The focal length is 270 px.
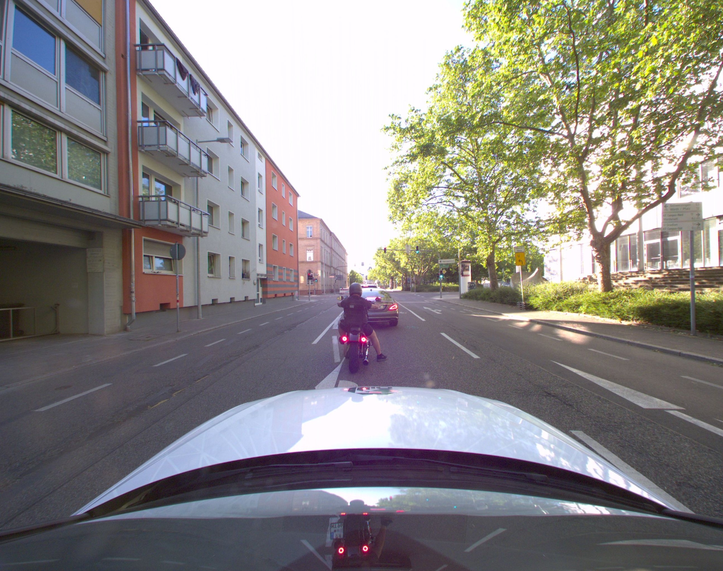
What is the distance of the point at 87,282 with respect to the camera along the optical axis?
909 cm

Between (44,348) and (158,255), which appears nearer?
(44,348)

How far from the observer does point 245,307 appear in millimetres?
18630

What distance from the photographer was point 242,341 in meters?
7.97

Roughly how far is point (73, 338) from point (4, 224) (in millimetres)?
3409

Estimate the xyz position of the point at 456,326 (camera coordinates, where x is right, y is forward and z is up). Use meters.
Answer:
(3.26, 9.85, -1.52)

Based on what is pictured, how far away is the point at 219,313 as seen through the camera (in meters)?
15.5

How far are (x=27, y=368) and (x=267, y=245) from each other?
1755 centimetres

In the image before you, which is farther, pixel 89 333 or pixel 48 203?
pixel 89 333

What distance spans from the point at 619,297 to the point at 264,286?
2169cm

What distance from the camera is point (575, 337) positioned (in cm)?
784

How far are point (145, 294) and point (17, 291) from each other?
3563 millimetres

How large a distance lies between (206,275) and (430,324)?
38.0 feet

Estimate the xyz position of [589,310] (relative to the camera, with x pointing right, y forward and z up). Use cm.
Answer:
(896, 1088, -106)

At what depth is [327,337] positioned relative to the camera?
26.7ft

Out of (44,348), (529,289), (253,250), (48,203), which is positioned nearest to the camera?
(48,203)

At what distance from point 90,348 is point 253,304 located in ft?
42.2

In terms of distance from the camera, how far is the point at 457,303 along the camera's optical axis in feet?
70.6

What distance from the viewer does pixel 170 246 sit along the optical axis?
1196 centimetres

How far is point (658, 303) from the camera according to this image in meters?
8.59

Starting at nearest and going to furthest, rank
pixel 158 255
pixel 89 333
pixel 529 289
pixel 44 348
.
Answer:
1. pixel 44 348
2. pixel 89 333
3. pixel 158 255
4. pixel 529 289

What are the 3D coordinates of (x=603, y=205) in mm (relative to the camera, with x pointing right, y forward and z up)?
(10530, 12015, 3460)

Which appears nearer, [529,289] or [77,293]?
[77,293]
